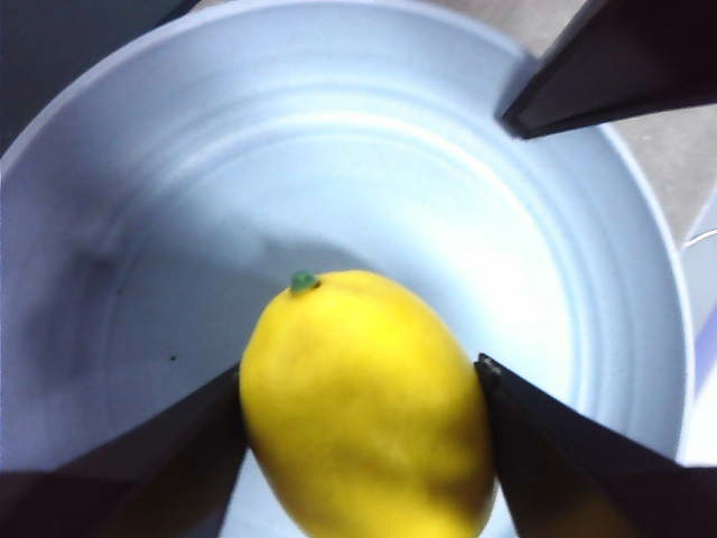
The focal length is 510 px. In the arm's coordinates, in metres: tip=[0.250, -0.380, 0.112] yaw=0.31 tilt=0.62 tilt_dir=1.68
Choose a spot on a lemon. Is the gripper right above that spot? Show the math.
Lemon: pixel (363, 404)
Where the gripper would land: (366, 372)
Offset right in the image ≈ -0.004 m
Offset up in the image ≈ -0.007 m
Image right, in the arm's axes = (cos(yaw), sin(yaw)) = (cos(0.31), sin(0.31)) = (0.952, 0.305)
Image up, in the arm's axes = (-sin(yaw), cos(yaw)) = (-0.305, 0.952)
Move = offset right × image right + offset up × image up = -0.004 × (0.952, 0.305) + (-0.007) × (-0.305, 0.952) = (-0.002, -0.008) m
Target = tip + move = (0.250, -0.380) + (-0.002, -0.008) = (0.248, -0.388) m
Length of the move = √((-0.002)² + (-0.008)²) = 0.008 m
Lined up (within 0.02 m)? 0.008 < 0.02, so yes
